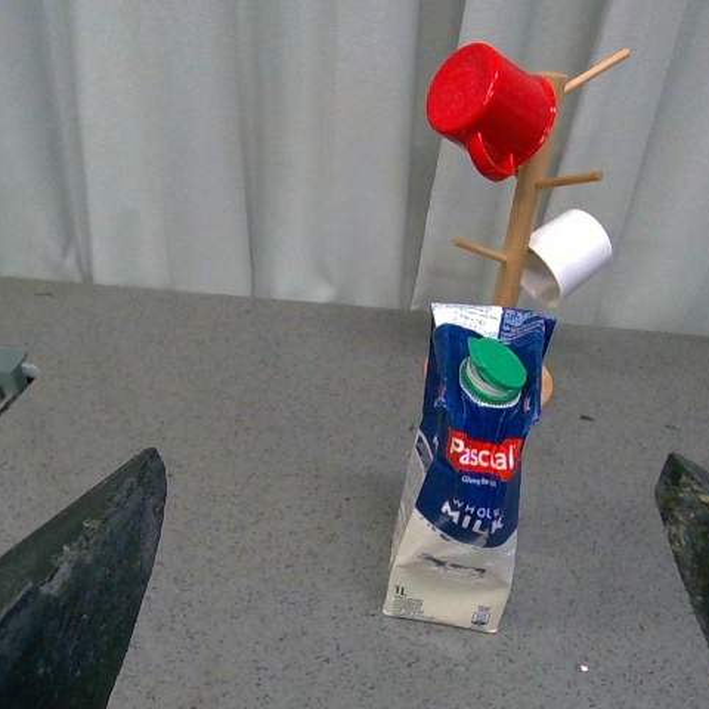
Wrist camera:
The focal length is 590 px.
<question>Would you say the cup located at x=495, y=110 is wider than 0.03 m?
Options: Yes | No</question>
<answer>Yes</answer>
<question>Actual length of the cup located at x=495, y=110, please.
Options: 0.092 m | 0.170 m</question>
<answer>0.092 m</answer>
